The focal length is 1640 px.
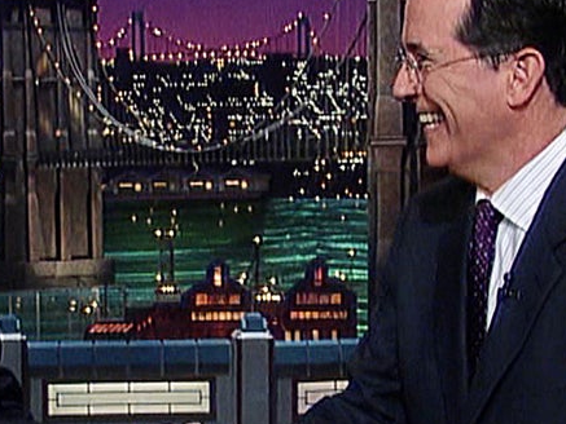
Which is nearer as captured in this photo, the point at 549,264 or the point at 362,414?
the point at 549,264

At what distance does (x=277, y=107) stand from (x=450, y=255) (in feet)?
16.2

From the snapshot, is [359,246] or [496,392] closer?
[496,392]

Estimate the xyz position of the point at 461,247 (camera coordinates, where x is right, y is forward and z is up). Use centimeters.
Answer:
(19, 180, -4)

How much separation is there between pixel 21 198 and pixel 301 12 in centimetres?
140

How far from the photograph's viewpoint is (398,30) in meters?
6.59

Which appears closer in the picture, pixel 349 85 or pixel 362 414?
pixel 362 414

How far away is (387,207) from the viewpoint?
6.60m

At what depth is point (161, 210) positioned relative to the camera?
22.5 ft

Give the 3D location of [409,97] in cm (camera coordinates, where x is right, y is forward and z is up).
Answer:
(14, 183, 13)

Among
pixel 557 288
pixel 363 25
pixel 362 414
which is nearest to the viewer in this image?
pixel 557 288

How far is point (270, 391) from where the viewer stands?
681 centimetres

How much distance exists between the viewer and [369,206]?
667 centimetres

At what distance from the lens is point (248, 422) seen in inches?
269

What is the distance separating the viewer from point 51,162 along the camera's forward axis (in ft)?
22.5

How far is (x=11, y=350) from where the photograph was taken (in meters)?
6.65

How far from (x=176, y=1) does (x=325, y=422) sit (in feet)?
16.2

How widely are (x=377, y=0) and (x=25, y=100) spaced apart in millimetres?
1501

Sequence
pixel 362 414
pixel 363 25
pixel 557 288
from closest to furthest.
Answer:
pixel 557 288 → pixel 362 414 → pixel 363 25

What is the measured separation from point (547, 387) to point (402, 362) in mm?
242

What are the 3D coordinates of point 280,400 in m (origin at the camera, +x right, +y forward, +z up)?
(-0.01, 6.82, -0.78)

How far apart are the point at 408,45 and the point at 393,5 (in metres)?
4.89

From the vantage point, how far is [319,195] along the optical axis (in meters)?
6.78
